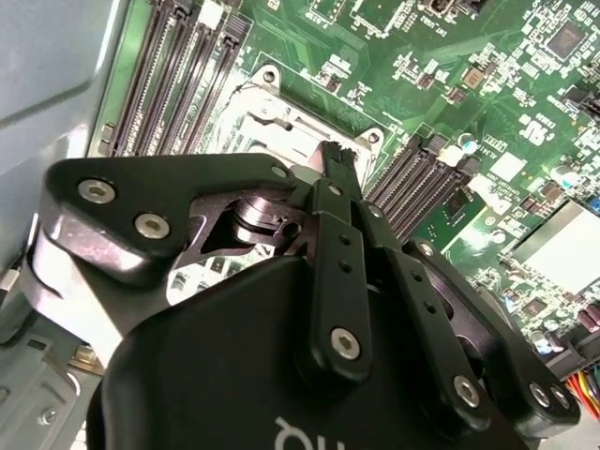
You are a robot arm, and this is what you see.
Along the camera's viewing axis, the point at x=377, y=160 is 7 inches out.
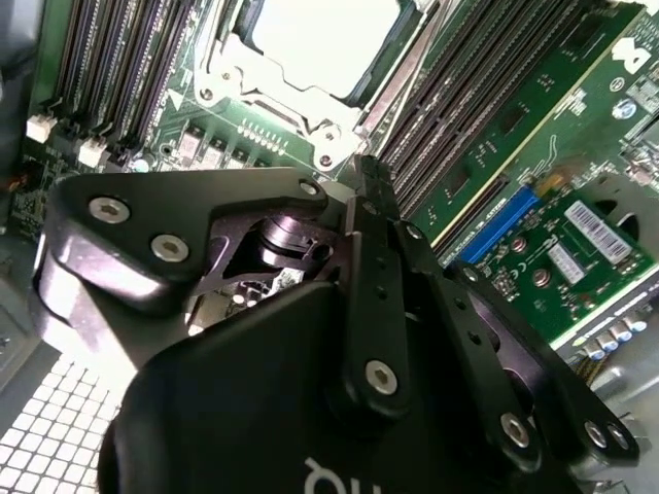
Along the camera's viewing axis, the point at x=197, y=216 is 3 inches out.
